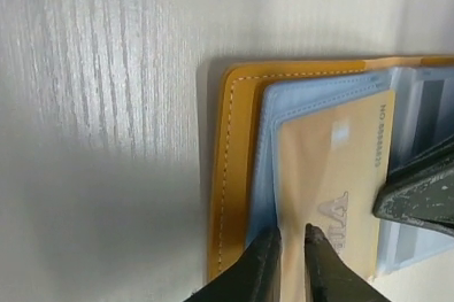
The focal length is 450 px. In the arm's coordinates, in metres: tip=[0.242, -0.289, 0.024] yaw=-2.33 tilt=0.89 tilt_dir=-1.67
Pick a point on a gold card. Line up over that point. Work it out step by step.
Gold card: pixel (335, 149)
Going straight down, the gripper lands at: (265, 224)
Offset right in the picture ≈ 0.023 m
Offset up in the picture ≈ 0.025 m
Picture right, in the arm's axes = (cos(yaw), sin(yaw)) = (cos(-2.33), sin(-2.33)) = (-0.688, -0.725)
Picture up, in the arm's axes = (-sin(yaw), cos(yaw)) = (0.725, -0.688)
Move = offset right · picture right + offset up · picture up = 0.023 · (-0.688, -0.725) + 0.025 · (0.725, -0.688) = (0.002, -0.034) m
Goal = tip + move = (0.242, -0.289) + (0.002, -0.034) = (0.244, -0.323) m
Length of the move = √(0.002² + (-0.034)²) = 0.034 m
Lined up to begin with (within 0.02 m)? 0.034 ≥ 0.02, so no
